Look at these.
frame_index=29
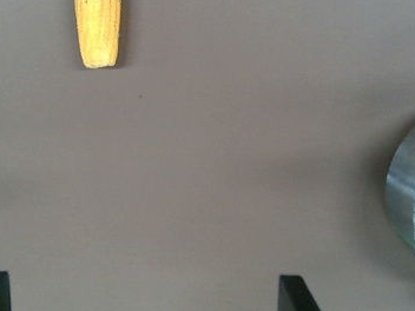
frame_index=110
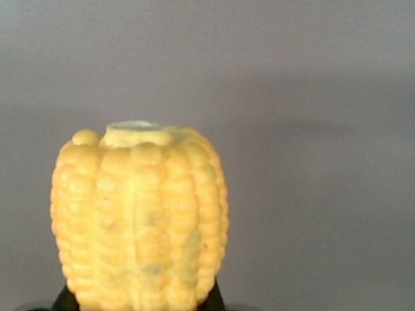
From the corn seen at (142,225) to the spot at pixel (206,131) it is 0.14 m.
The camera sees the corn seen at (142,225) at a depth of 0.11 m.
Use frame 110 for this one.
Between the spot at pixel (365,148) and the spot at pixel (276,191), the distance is 0.05 m.
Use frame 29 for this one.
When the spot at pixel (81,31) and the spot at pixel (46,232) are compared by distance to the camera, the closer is the spot at pixel (81,31).
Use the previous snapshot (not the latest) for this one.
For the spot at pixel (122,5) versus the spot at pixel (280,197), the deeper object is the spot at pixel (280,197).
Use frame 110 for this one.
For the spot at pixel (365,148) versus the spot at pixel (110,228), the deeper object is the spot at pixel (365,148).
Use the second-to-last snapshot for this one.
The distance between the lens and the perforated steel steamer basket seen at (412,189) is 0.53 m.
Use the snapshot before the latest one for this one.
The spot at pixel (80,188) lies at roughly 0.57 m from the camera.
